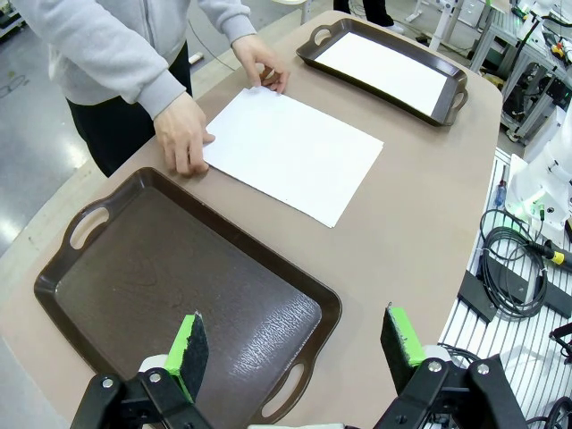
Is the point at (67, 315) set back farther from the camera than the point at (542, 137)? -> Nope
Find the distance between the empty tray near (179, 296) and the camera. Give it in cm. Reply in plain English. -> The empty tray near (179, 296) is at a depth of 42.3 centimeters.
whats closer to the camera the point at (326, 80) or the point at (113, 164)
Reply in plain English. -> Looking at the point at (326, 80) and the point at (113, 164), what sits nearer the lens is the point at (326, 80).
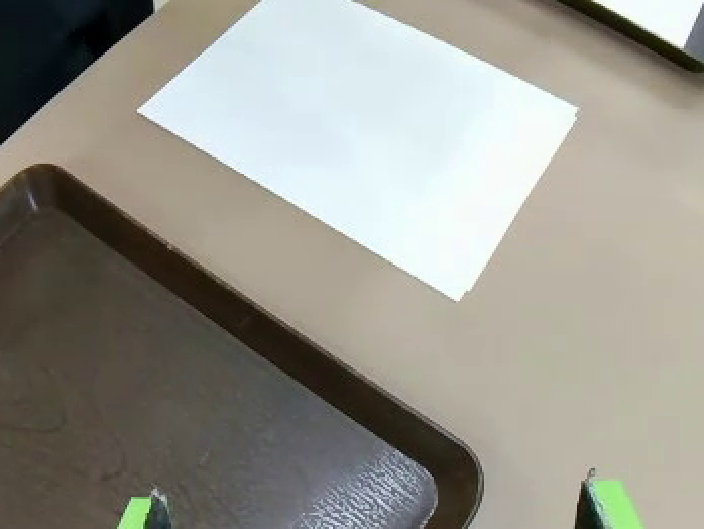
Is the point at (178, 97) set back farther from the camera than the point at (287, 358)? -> Yep
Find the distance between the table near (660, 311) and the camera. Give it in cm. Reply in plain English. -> The table near (660, 311) is at a depth of 50.0 centimeters.
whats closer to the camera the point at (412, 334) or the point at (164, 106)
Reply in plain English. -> Looking at the point at (412, 334) and the point at (164, 106), what sits nearer the lens is the point at (412, 334).
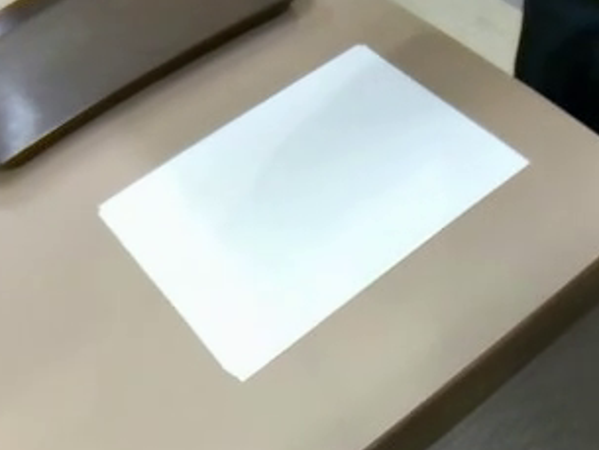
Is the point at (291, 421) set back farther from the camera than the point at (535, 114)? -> Nope
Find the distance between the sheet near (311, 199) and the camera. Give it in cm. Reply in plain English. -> The sheet near (311, 199) is at a depth of 57.4 centimeters.
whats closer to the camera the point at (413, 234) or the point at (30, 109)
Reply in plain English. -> Looking at the point at (413, 234) and the point at (30, 109), what sits nearer the lens is the point at (413, 234).
